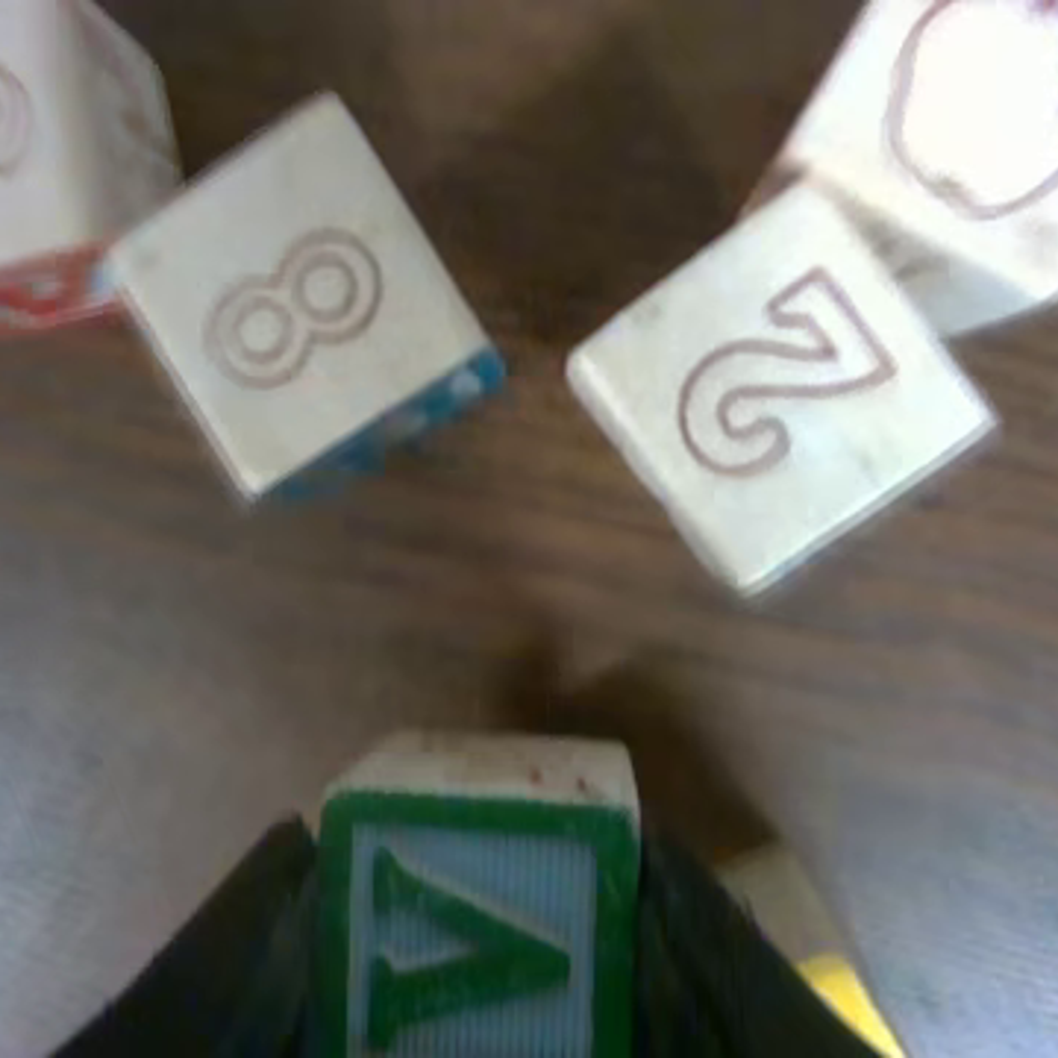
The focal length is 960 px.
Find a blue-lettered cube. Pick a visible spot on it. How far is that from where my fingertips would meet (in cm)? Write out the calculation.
Where the fingertips would meet: pixel (468, 876), depth ≈ 9.5 cm
Blue-lettered cube: pixel (312, 327), depth ≈ 9.4 cm
Forward = object depth - fingertip depth = 9.4 - 9.5 = -0.1 cm
Right of the fingertips ≈ -1.5 cm
Down from the fingertips ≈ -5.4 cm
Distance = √(forward² + right² + down²) = √((-0.1)² + (-1.5)² + (-5.4)²) = 5.6 cm
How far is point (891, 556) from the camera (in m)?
0.119
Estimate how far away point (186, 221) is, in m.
0.095
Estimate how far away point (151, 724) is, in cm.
13.1
